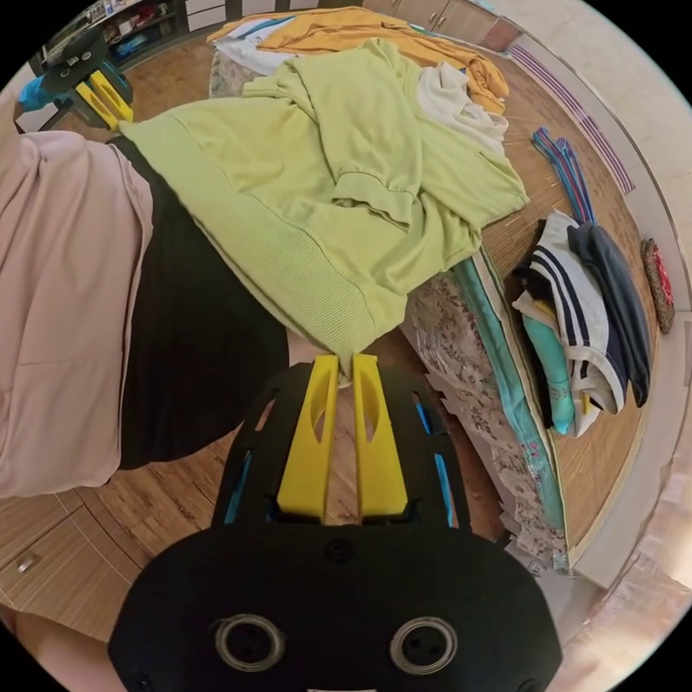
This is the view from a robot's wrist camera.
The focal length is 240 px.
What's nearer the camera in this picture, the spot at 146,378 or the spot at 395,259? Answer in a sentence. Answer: Looking at the spot at 146,378 and the spot at 395,259, the camera sits closer to the spot at 146,378.
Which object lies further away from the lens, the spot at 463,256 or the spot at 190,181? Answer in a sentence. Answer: Seen from the camera, of the spot at 463,256 and the spot at 190,181 the further one is the spot at 463,256.
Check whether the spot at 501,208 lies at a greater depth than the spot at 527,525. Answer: No
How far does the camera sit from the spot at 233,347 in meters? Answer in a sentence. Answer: Judging by eye, the spot at 233,347 is 0.198 m from the camera.
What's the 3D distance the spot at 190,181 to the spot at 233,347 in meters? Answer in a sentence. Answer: The 3D distance between the spot at 190,181 and the spot at 233,347 comes to 0.185 m.
